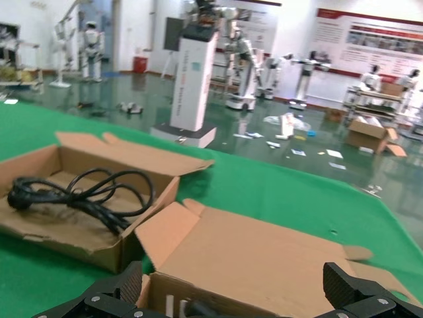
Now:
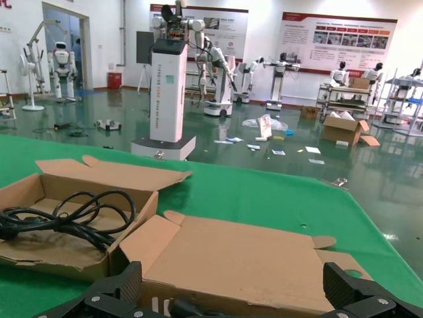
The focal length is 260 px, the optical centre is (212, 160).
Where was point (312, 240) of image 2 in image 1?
[343, 249]
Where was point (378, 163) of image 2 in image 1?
[401, 174]
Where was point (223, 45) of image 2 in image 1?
[252, 38]
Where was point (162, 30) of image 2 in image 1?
[193, 16]
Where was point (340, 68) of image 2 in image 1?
[372, 72]
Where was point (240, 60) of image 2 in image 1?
[268, 55]
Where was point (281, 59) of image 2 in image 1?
[310, 58]
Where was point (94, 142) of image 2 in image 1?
[115, 123]
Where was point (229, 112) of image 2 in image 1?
[251, 107]
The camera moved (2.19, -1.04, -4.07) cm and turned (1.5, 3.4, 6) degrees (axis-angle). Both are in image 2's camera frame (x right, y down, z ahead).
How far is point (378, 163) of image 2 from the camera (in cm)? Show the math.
In image 1: (401, 174)
Lens distortion: small
With the camera's turn undone = (401, 174) rotated by (-1.5, -3.4, -6) degrees = (379, 162)
Parallax in x = 379 - 378 = 1 px, too small to triangulate
Depth ~ 365.8 cm
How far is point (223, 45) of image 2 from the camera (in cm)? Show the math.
In image 1: (252, 38)
Lens distortion: small
With the camera's turn undone = (252, 38) rotated by (-1.5, -3.4, -6) degrees = (224, 44)
Parallax in x = 224 - 223 = 1 px, too small to triangulate
Depth ~ 653.6 cm
